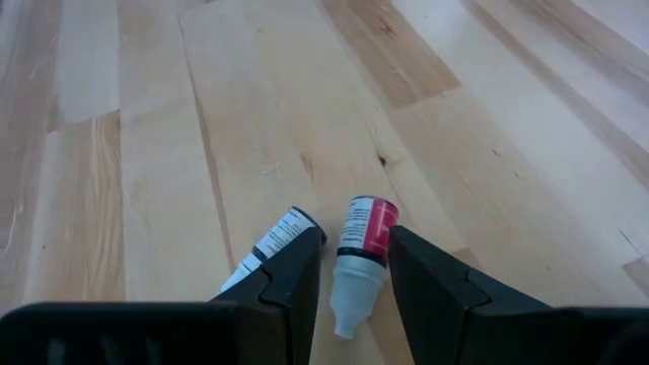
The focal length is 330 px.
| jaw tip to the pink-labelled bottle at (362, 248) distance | 0.003 metres. |
